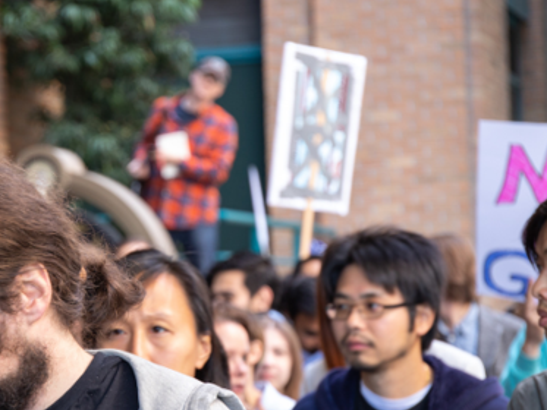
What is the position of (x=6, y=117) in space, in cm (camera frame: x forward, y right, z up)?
(1074, -253, 83)

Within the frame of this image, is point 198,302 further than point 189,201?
No

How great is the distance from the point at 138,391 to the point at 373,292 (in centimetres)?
215

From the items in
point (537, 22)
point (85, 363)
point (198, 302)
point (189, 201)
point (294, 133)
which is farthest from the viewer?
point (537, 22)

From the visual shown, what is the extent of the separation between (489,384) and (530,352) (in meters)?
1.13

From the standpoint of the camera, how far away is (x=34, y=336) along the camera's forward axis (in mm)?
2089

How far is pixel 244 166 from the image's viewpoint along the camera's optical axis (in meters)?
13.4

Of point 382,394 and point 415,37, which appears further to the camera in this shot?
point 415,37

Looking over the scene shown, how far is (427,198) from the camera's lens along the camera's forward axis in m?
12.7

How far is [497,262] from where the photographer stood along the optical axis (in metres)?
5.13

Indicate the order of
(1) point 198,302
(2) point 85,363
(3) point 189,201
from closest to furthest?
(2) point 85,363, (1) point 198,302, (3) point 189,201

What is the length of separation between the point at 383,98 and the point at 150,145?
4403 mm

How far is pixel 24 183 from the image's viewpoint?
7.35 feet

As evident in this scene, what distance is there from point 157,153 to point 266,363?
12.1ft

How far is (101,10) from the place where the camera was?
1102 cm

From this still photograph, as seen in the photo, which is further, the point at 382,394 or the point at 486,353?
the point at 486,353

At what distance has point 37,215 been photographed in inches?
85.8

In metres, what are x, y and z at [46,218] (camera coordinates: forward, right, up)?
(2.19, -0.44, -0.03)

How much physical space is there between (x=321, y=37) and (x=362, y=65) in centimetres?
509

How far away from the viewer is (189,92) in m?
9.11

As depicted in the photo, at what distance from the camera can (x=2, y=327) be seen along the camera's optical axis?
2055 mm

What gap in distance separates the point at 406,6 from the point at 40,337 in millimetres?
11238

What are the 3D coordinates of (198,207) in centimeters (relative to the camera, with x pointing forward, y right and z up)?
(919, -60, -2)
